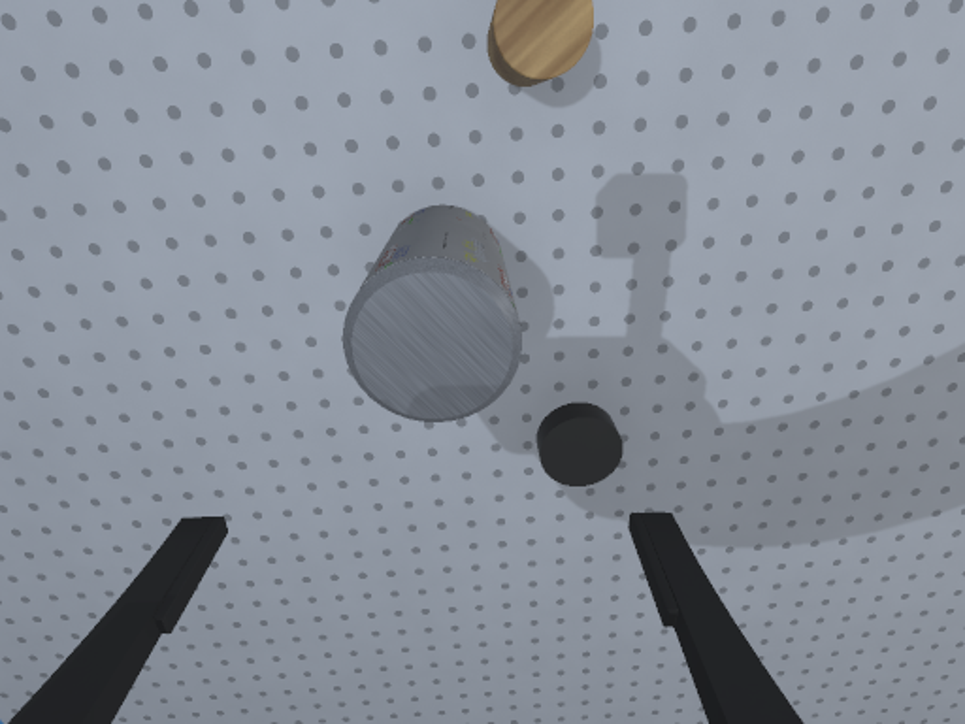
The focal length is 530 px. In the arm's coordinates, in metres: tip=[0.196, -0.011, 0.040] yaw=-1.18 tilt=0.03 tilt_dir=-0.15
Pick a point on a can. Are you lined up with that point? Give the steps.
Can: at (436, 319)
Spot straight below the gripper: (444, 345)
Offset right in the picture ≈ -0.003 m
Offset up in the picture ≈ 0.011 m
Picture right, in the arm's axes = (cos(yaw), sin(yaw)) = (cos(-1.18), sin(-1.18)) = (0.381, -0.925)
Picture up, in the arm's axes = (-sin(yaw), cos(yaw)) = (0.925, 0.381)
Move = offset right * picture right + offset up * picture up = -0.003 * (0.381, -0.925) + 0.011 * (0.925, 0.381) = (0.009, 0.007) m
Goal = tip + move = (0.196, -0.011) + (0.009, 0.007) = (0.205, -0.004) m
Distance to move = sqrt(0.009^2 + 0.007^2) = 0.011 m
Lined up (within 0.02 m)? 0.011 < 0.02, so yes
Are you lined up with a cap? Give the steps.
Cap: at (579, 444)
Spot straight below the gripper: (444, 345)
Offset right in the picture ≈ 0.077 m
Offset up in the picture ≈ -0.112 m
Picture right, in the arm's axes = (cos(yaw), sin(yaw)) = (cos(-1.18), sin(-1.18)) = (0.381, -0.925)
Picture up, in the arm's axes = (-sin(yaw), cos(yaw)) = (0.925, 0.381)
Move = offset right * picture right + offset up * picture up = 0.077 * (0.381, -0.925) + (-0.112) * (0.925, 0.381) = (-0.074, -0.114) m
Goal = tip + move = (0.196, -0.011) + (-0.074, -0.114) = (0.122, -0.125) m
Distance to move = sqrt((-0.074)^2 + (-0.114)^2) = 0.136 m
Lined up (within 0.02 m)? 0.136 >= 0.02, so no
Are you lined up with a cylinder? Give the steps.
Cylinder: at (538, 38)
Spot straight below the gripper: (444, 345)
Offset right in the picture ≈ 0.036 m
Offset up in the picture ≈ 0.102 m
Picture right, in the arm's axes = (cos(yaw), sin(yaw)) = (cos(-1.18), sin(-1.18)) = (0.381, -0.925)
Picture up, in the arm's axes = (-sin(yaw), cos(yaw)) = (0.925, 0.381)
Move = offset right * picture right + offset up * picture up = 0.036 * (0.381, -0.925) + 0.102 * (0.925, 0.381) = (0.108, 0.006) m
Goal = tip + move = (0.196, -0.011) + (0.108, 0.006) = (0.304, -0.005) m
Distance to move = sqrt(0.108^2 + 0.006^2) = 0.108 m
Lined up (within 0.02 m)? 0.108 >= 0.02, so no
